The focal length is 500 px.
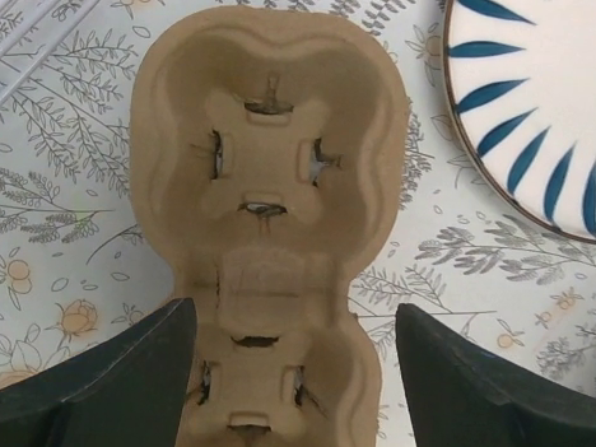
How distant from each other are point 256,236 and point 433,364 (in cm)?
11.7

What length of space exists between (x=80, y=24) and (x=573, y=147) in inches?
10.35

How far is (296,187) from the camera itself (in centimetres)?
23.7

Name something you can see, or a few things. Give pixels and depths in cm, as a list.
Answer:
- empty cardboard cup carrier [264, 199]: 23.5 cm

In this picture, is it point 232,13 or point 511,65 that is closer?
point 232,13

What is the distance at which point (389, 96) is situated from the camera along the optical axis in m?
0.201

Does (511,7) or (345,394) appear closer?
(345,394)

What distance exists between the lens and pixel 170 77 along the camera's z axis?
0.192 metres

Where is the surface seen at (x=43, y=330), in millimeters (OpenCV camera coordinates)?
(-132, 56, 255)

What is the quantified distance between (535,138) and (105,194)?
0.227 m

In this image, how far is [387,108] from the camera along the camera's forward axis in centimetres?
20.2

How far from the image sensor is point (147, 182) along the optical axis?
0.629 ft

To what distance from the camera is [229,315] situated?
0.198m

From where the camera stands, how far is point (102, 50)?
0.828 feet

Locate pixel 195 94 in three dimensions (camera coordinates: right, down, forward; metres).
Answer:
(-0.042, -0.053, 0.210)

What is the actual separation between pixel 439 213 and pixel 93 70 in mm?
194

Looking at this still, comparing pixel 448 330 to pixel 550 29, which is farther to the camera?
pixel 550 29

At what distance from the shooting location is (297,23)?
0.625ft
